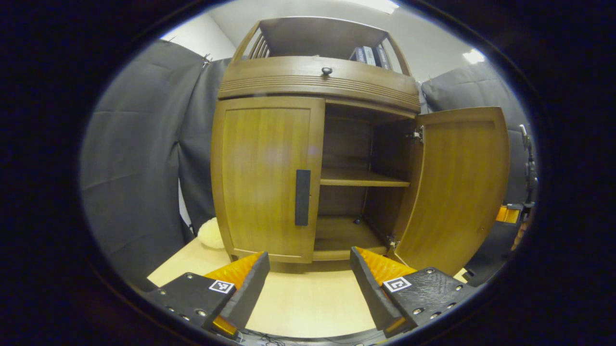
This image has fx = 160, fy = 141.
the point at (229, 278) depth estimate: 7.2 centimetres.
